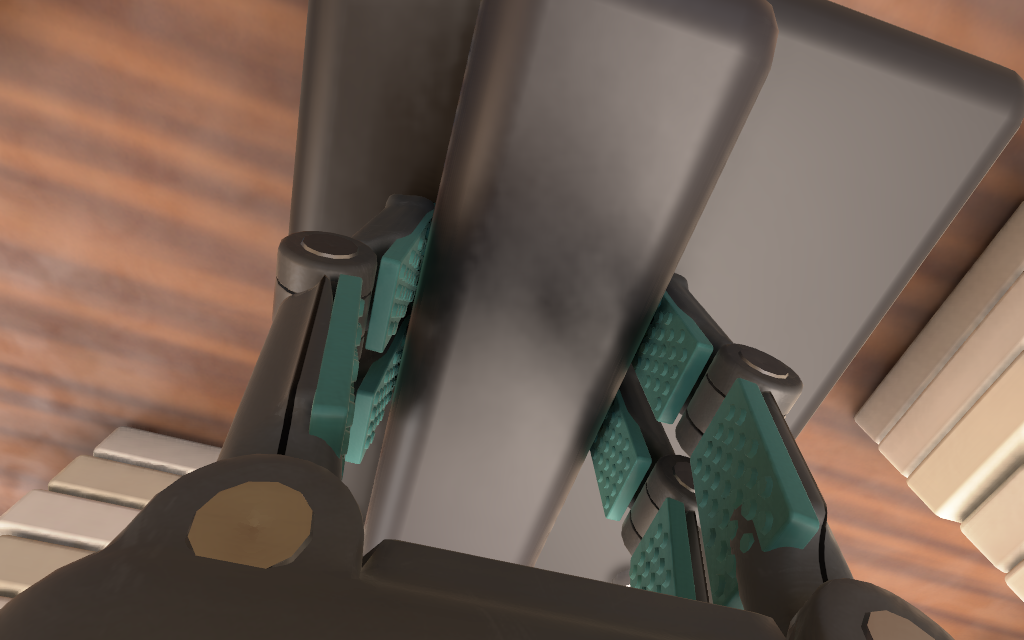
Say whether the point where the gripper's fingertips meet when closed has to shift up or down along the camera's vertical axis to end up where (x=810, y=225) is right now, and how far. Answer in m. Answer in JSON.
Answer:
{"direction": "up", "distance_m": 0.031}

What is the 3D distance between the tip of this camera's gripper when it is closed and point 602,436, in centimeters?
3.4

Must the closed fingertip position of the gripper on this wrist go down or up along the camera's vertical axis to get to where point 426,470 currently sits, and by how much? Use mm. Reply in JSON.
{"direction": "down", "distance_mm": 33}

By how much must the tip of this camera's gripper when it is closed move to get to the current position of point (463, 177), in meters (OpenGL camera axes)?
(-0.011, 0.033, 0.034)

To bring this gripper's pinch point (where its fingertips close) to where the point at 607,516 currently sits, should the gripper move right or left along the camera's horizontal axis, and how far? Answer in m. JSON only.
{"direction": "right", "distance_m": 0.021}

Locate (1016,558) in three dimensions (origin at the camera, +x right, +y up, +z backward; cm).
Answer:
(23.6, -11.2, -23.1)

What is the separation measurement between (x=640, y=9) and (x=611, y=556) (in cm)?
18.3

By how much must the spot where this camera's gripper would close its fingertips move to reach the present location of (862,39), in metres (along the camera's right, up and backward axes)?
(0.079, 0.070, 0.016)

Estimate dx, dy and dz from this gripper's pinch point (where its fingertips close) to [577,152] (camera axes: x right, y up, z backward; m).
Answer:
(0.011, 0.036, 0.039)

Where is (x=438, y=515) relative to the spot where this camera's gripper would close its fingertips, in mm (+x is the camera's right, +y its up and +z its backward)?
(-21, -47, -5)

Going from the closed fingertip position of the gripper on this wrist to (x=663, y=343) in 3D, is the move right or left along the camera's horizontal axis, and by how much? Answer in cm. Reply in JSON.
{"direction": "right", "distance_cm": 3.3}

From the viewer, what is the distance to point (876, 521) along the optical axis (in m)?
0.39

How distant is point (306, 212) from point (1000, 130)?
17.6 centimetres

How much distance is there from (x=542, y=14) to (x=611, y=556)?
0.604 feet

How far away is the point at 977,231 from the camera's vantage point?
0.28 metres

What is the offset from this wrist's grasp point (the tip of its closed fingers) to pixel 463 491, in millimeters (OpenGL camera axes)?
(-14, -39, -1)

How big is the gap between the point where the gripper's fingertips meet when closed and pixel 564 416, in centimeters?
2.4

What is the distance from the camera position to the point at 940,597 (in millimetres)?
427

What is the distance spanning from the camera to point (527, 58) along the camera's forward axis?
0.08m

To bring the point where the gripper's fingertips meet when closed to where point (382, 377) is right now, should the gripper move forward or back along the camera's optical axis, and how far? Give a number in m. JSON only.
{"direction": "back", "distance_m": 0.021}
